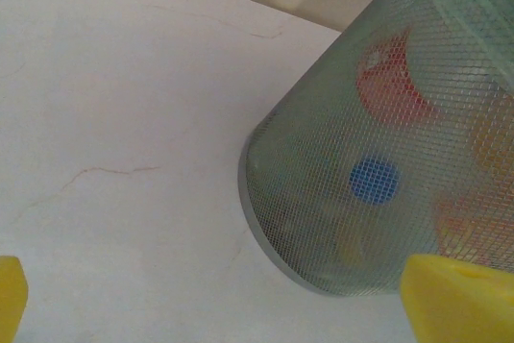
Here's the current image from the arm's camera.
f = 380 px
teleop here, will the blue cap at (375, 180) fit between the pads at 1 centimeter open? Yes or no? No.
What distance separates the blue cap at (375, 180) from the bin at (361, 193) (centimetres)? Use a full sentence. The vector from the blue cap at (375, 180) to the bin at (361, 193) has a length of 1.5 centimeters.
